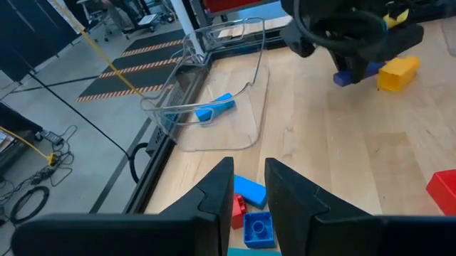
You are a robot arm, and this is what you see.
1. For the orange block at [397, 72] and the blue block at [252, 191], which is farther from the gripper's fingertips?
the orange block
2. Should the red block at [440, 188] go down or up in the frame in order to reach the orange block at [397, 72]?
up
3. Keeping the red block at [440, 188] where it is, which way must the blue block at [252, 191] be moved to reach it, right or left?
right
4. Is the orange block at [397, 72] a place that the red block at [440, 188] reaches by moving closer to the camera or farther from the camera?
farther
